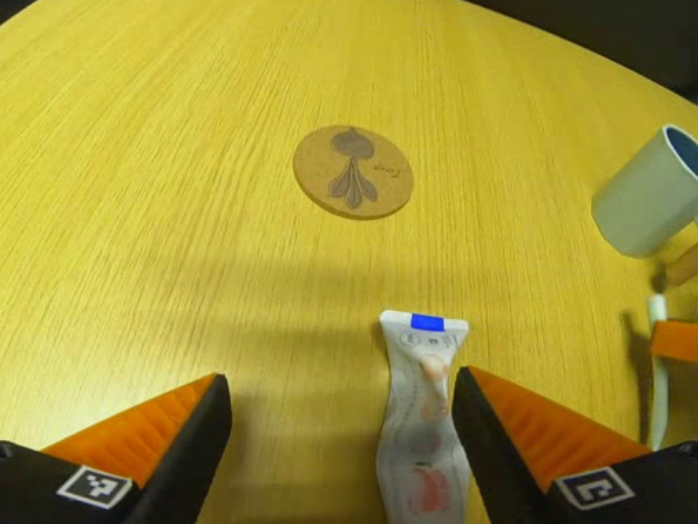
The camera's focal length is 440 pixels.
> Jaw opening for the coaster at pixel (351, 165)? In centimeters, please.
8.1 cm
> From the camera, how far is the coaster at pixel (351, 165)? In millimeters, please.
291 mm
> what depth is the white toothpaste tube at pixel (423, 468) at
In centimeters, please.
16.2 cm
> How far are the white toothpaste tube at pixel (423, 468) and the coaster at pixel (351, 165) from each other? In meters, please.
0.210 m
